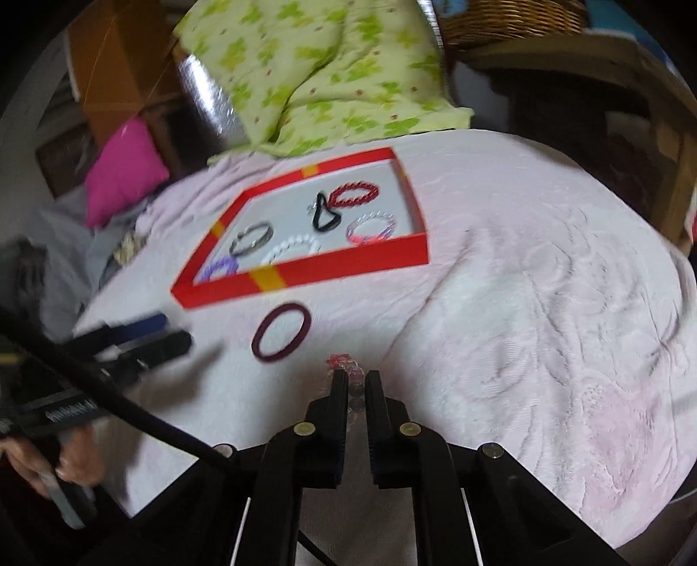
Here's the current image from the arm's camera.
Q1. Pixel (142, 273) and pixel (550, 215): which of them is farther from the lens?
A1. pixel (142, 273)

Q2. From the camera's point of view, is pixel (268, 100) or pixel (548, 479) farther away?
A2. pixel (268, 100)

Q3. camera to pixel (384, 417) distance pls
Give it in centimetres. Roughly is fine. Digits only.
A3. 8

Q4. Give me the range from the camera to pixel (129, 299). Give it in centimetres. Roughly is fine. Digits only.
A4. 36

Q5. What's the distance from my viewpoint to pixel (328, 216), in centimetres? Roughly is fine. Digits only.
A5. 30

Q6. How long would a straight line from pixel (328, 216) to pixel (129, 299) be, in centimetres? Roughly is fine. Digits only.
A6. 39

